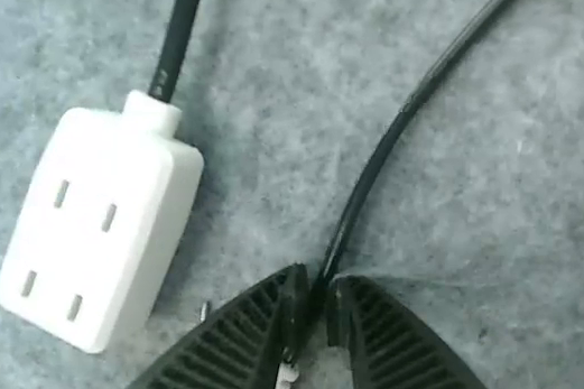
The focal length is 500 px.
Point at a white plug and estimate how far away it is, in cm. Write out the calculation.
Pixel: (113, 184)
Edges: (54, 335), (151, 98)
Size in the image = √((151 − 54)² + (335 − 98)²) = 256 px
Physical size ≈ 5.6 cm
Depth = focal length × physical size ÷ size in the image = 500 × 5.6 ÷ 256 = 10.9 cm
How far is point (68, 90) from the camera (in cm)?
12.9
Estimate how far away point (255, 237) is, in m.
0.121
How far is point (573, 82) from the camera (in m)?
0.105
